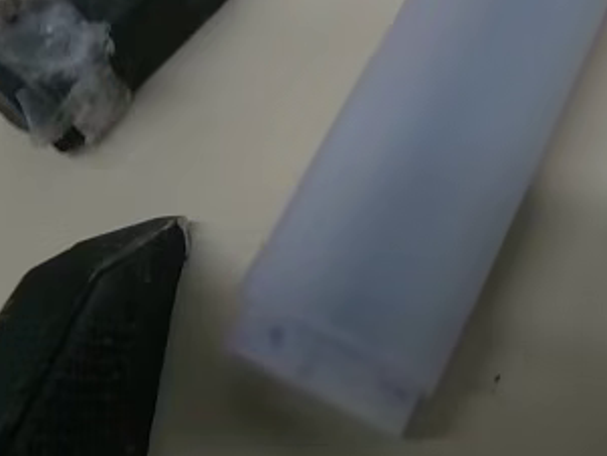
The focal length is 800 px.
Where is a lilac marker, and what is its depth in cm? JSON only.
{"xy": [444, 124], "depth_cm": 9.6}
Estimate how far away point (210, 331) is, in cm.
10.1
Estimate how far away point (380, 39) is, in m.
0.125
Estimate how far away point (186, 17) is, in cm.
11.9
